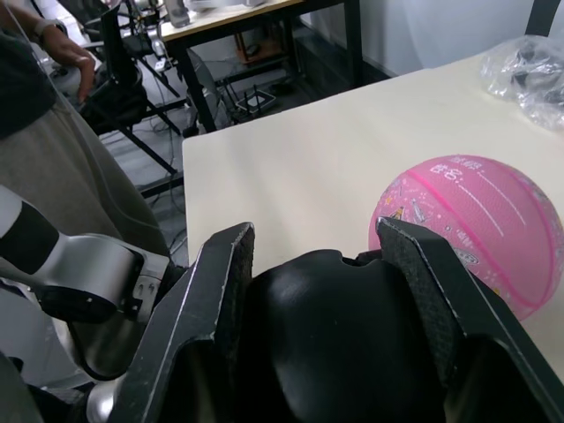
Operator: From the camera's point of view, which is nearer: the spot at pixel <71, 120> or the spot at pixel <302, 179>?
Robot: The spot at pixel <302, 179>
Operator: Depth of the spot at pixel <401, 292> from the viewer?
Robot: Approx. 7.7 centimetres
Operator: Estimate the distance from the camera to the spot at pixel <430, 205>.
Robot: Approx. 29.5 centimetres
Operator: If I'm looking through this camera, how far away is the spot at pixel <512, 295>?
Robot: Approx. 27.7 centimetres
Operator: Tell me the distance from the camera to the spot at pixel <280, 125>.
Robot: Approx. 75.4 centimetres
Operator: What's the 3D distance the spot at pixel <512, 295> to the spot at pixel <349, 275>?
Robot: Approx. 26.7 centimetres
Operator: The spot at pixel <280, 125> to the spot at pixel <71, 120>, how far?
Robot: Approx. 44.4 centimetres
